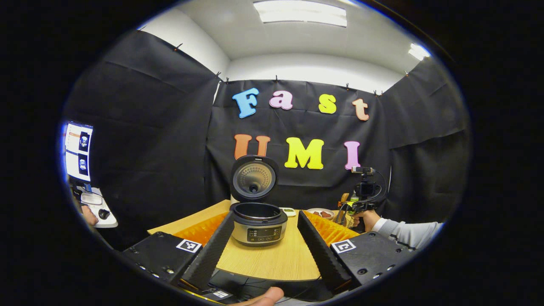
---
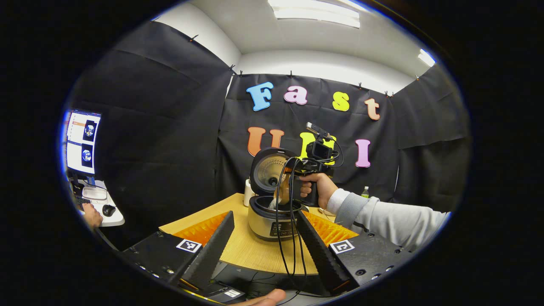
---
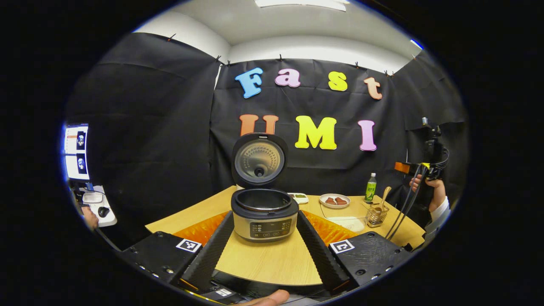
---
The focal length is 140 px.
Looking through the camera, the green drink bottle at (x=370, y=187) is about 65.5 cm away.
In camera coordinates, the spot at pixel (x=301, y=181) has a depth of 104.8 cm.
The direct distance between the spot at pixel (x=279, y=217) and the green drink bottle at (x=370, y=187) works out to 67.5 cm.
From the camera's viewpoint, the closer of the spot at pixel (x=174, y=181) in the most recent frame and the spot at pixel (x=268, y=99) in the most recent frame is the spot at pixel (x=174, y=181) in the most recent frame.
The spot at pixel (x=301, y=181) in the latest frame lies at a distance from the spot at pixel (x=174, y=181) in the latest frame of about 99.1 cm.
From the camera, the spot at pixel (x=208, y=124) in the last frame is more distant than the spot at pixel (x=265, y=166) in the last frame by 51.0 cm.
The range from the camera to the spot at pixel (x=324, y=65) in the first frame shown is 156.5 cm.
